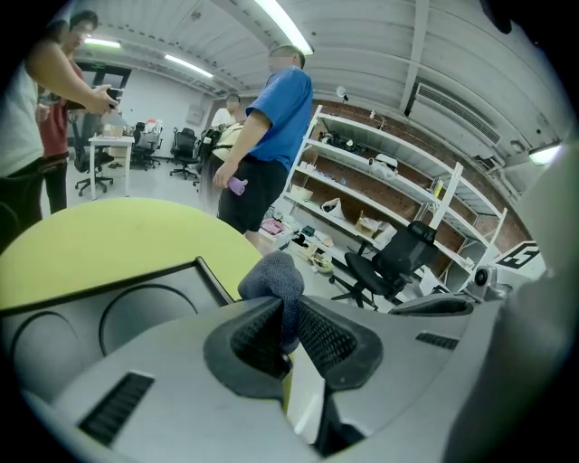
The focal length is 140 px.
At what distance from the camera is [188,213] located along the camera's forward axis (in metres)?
0.350

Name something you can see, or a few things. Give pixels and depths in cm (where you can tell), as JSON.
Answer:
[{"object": "blue shirt", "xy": [270, 126]}, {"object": "box", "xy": [99, 307]}, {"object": "cloth", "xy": [277, 278], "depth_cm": 10.0}]

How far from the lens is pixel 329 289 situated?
1.508m

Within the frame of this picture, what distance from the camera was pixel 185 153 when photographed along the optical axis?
2.789 meters

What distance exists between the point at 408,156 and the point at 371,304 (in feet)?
6.791

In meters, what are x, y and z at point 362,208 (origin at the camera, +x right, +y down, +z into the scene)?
(1.304, -0.367, 2.218)

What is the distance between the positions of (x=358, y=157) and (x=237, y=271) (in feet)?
6.305

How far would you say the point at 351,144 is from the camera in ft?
5.494

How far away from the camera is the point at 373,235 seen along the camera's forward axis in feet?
5.753

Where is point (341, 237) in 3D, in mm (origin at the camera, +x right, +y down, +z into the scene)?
(1034, 154, 2536)

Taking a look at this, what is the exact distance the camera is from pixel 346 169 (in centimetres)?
227.9

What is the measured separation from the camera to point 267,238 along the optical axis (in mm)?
1232

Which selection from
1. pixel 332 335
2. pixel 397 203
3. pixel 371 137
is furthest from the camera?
pixel 397 203

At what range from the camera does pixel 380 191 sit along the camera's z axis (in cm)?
206.3

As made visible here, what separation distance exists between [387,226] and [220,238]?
1.980 metres

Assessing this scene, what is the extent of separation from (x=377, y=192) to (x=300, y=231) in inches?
59.41

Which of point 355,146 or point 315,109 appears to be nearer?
point 355,146
